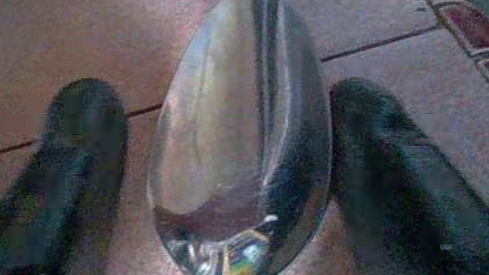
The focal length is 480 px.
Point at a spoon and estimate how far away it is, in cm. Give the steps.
Location: (243, 154)
Edge pixels: (149, 180), (329, 186)
Apparent size = sqrt((329 - 149)^2 + (186 - 180)^2) = 180 px
Physical size ≈ 3.8 cm
Distance from the camera = focal length * physical size / apparent size = 480 * 3.8 / 180 = 10.1 cm
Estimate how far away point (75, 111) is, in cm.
9.3
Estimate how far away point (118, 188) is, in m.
0.102
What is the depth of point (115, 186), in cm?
9.8
